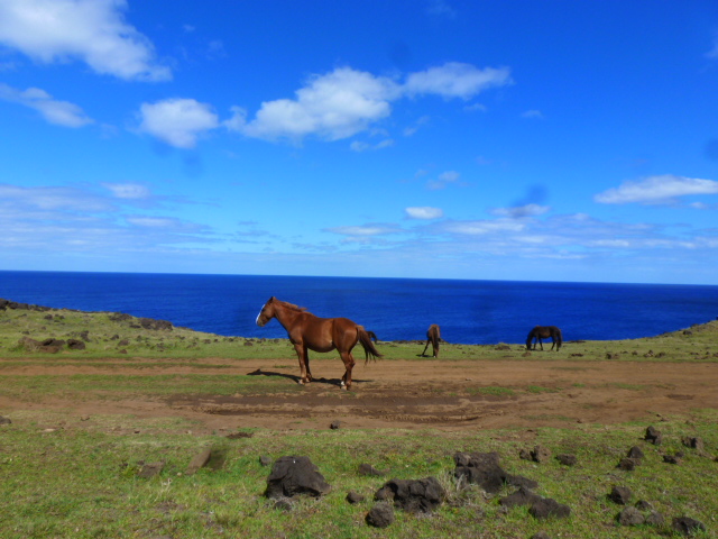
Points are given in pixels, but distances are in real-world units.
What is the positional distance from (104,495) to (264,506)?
8.69 ft

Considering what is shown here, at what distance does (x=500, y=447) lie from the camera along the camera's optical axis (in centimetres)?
965

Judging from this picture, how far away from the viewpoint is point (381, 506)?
650 centimetres

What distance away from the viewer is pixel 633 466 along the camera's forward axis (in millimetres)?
8531

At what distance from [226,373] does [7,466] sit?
11.3 metres

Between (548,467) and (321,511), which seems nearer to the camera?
(321,511)

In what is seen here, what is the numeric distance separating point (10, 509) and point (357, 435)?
650cm

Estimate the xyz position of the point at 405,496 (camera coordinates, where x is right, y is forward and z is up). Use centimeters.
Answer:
(73, 694, -357)

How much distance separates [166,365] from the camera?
68.8 feet

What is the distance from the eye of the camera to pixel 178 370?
20.2 m

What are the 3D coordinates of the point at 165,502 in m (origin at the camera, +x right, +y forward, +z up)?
(-3.04, 6.95, -3.66)

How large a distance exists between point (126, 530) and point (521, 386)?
14861mm

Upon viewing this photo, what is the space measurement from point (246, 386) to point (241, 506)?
1000 cm

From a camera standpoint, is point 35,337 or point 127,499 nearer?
point 127,499

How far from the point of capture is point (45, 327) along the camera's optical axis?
32.0 metres

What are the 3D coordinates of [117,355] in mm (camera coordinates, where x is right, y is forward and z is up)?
(-12663, 23141, -4495)

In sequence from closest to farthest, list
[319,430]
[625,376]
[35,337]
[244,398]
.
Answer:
[319,430]
[244,398]
[625,376]
[35,337]

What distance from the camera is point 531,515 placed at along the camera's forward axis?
21.6 ft

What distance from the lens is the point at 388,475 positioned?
838cm

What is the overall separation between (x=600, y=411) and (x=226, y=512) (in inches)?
484

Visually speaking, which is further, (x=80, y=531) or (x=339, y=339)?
(x=339, y=339)

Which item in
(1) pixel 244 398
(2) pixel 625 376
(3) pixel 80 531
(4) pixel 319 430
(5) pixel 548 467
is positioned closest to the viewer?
(3) pixel 80 531

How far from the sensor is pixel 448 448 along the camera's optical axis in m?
9.50
